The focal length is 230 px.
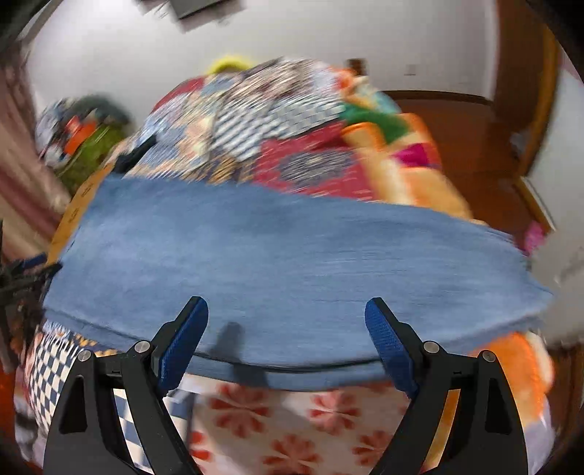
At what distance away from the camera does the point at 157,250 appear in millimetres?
192

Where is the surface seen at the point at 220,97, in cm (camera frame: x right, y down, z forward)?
(-16.8, -37.7, 48.0)

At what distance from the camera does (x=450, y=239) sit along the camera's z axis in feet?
0.545

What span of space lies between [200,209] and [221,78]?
0.660 metres

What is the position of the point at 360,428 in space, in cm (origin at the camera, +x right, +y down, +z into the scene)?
(6.1, 15.0, 12.8)

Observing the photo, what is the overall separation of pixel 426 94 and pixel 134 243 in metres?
2.045

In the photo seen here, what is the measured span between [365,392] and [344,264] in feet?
0.360

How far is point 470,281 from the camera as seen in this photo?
14.2 cm

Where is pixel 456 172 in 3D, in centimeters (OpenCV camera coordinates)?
(87.2, -35.5, 86.4)

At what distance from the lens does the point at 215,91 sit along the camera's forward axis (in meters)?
0.566

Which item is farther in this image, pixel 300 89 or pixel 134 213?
pixel 300 89

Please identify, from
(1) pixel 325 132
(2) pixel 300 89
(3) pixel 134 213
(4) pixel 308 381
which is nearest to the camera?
(4) pixel 308 381

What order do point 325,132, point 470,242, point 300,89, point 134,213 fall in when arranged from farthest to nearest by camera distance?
1. point 300,89
2. point 325,132
3. point 134,213
4. point 470,242

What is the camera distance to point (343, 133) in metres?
0.319

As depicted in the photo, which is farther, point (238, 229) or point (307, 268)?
point (238, 229)

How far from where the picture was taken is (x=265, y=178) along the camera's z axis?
0.317 m

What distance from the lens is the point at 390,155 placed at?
0.278m

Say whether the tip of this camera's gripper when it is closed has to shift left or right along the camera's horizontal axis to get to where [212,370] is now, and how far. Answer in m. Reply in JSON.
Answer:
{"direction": "left", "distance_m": 0.054}

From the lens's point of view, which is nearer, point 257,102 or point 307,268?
point 307,268

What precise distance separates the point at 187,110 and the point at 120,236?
518 millimetres

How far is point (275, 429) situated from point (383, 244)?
179mm

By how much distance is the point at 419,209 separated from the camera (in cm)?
18.8

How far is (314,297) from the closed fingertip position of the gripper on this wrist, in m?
0.039

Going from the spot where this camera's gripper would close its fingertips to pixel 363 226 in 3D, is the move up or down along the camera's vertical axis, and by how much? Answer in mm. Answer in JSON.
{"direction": "up", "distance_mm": 50}

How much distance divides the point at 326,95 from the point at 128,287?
17.63 inches

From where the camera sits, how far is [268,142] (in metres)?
0.382

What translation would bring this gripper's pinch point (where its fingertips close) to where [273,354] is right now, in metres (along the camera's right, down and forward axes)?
(-0.008, 0.038, 0.008)
